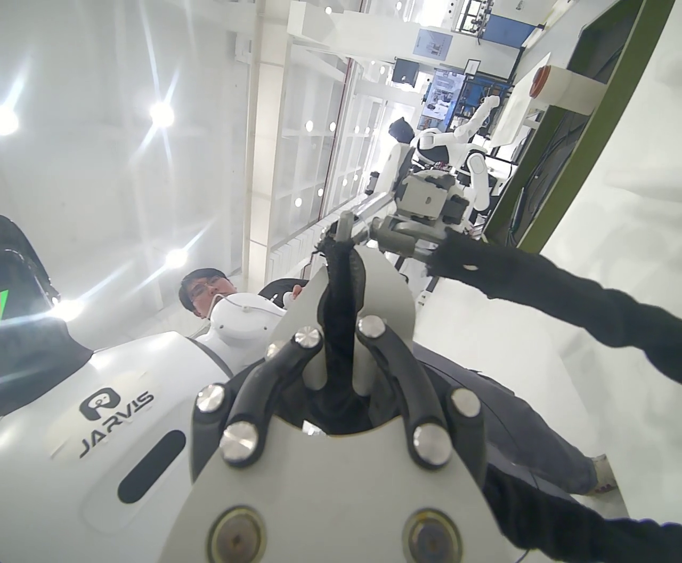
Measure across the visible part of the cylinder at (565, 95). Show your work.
True size ≈ 7.7 cm
Edge pixels: (562, 108), (572, 72)
Apparent size = √((572 - 562)² + (108 - 72)²) = 37 px
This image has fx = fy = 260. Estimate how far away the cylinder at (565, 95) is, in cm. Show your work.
Depth = focal length · true size / apparent size = 260 · 7.7 / 37 = 54.1 cm
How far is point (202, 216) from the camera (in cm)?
457.5
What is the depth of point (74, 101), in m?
2.613
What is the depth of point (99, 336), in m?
3.542
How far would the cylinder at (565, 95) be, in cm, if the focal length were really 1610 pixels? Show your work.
Depth = focal length · true size / apparent size = 1610 · 7.7 / 37 = 335.1 cm
